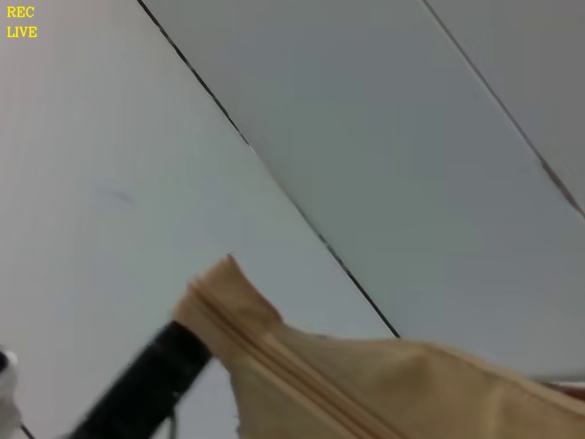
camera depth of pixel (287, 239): 87.0 centimeters
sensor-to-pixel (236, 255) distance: 85.2 centimeters
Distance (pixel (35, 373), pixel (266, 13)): 45.5 centimeters
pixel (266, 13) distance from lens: 67.7 centimeters
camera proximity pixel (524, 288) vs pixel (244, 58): Pixel (524, 288)
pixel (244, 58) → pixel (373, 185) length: 19.6 centimeters
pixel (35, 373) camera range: 77.8 centimeters
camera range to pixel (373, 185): 70.7 centimeters
